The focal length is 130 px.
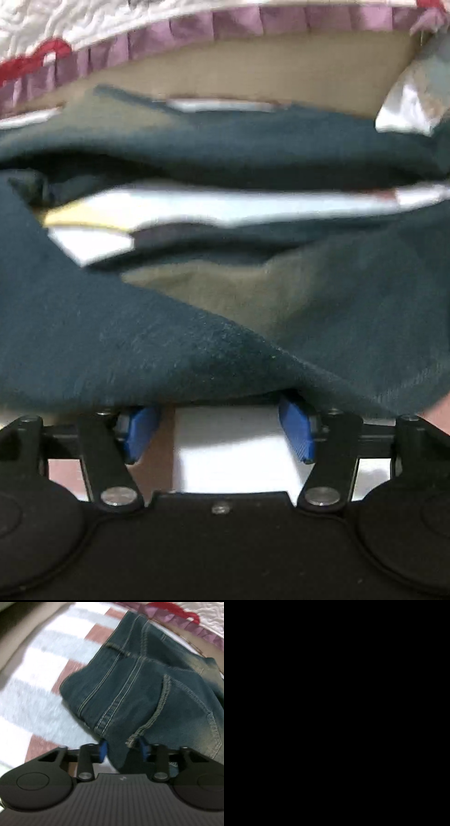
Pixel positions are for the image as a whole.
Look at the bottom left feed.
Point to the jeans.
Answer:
[148, 698]

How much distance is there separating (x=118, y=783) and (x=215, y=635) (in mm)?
540

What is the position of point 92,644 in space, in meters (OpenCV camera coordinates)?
(-0.042, -0.139, 0.231)

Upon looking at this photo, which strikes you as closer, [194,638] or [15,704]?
[15,704]

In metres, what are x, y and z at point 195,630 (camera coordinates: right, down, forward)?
(0.293, -0.300, 0.313)

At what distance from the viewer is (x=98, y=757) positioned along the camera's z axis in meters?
0.093

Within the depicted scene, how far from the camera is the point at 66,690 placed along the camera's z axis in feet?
0.587

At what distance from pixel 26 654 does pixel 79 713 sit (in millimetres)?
155

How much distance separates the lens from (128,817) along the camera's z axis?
3.6cm

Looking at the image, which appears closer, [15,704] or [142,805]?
[142,805]

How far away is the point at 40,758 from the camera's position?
7.9cm

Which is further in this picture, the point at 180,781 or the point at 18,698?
the point at 18,698

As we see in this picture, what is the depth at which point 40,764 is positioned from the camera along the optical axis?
2.62 inches

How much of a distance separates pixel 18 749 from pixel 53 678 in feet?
0.391

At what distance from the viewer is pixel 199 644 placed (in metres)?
0.354

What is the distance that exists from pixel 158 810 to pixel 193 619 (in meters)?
0.506

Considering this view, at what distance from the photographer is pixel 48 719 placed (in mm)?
163

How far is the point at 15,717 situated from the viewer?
0.479 feet
